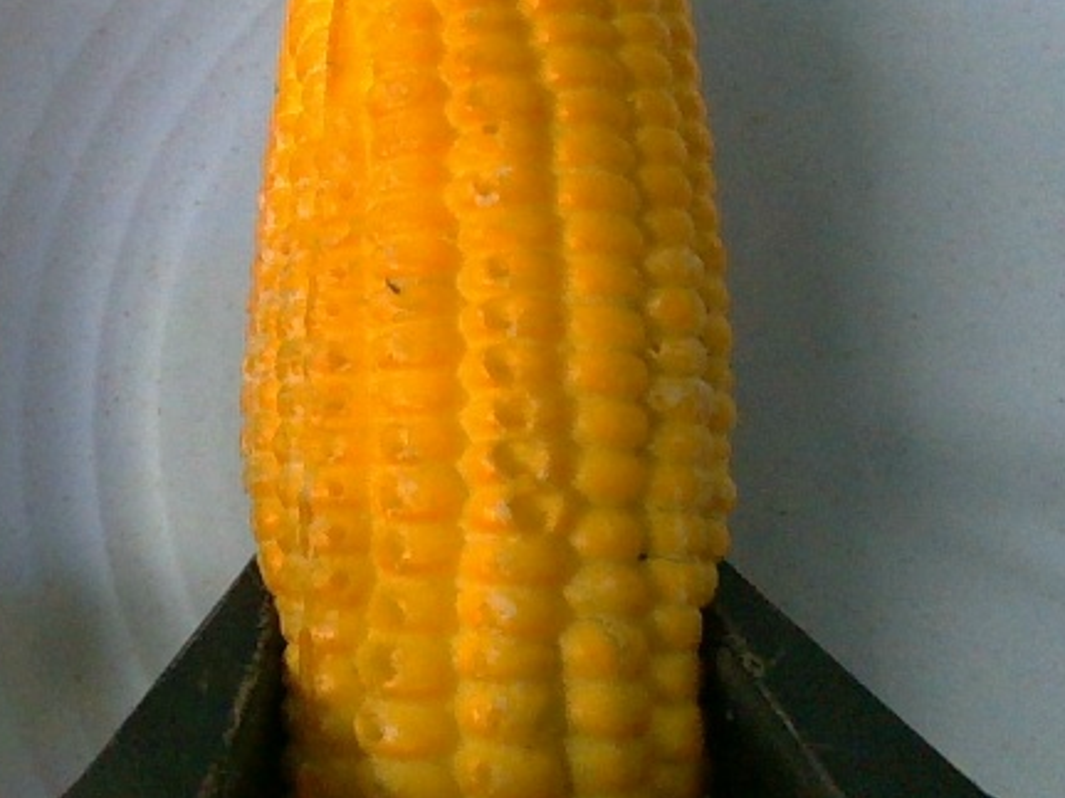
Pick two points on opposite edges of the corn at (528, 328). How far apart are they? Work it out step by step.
Actual size ≈ 4.4 cm
Edge pixels: (248, 328), (727, 328)
Size in the image = 727 − 248 = 479 px
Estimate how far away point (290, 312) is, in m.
0.087
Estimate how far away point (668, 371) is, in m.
0.082
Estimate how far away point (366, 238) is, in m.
0.085
